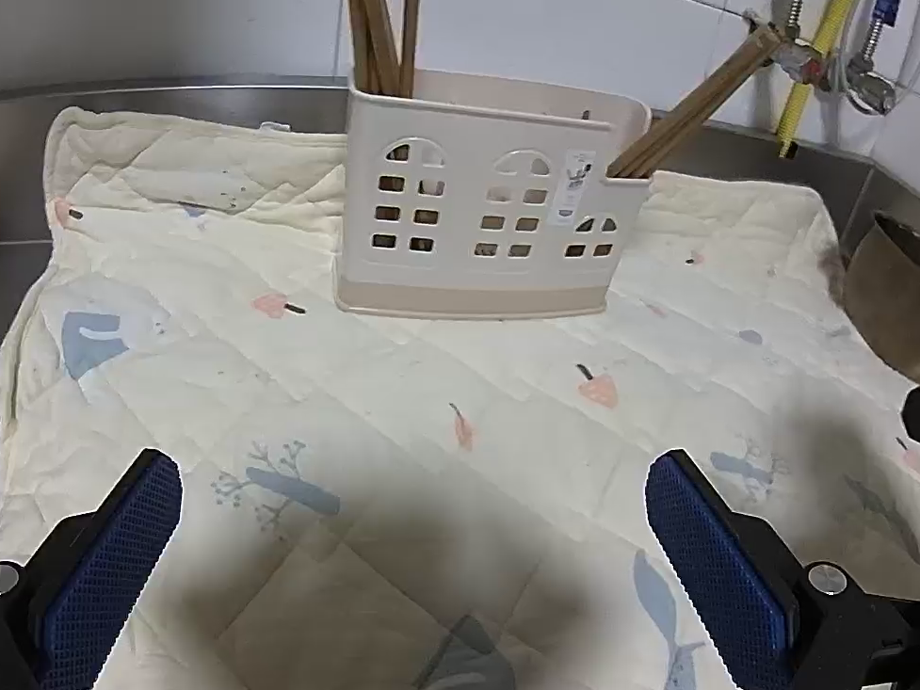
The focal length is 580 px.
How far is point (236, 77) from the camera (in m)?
0.361
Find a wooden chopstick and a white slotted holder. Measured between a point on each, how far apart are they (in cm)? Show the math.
Wooden chopstick: pixel (379, 17), depth ~ 23.6 cm
White slotted holder: pixel (462, 212), depth ~ 31.3 cm
Difference across the image ~ 8.8 cm
Depth difference = 31.3 - 23.6 = 7.7 cm
Total distance = sqrt(difference across the image**2 + depth difference**2) = sqrt(8.8**2 + 7.7**2) = 11.7 cm
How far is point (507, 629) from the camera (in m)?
0.200
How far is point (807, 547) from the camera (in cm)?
23.2
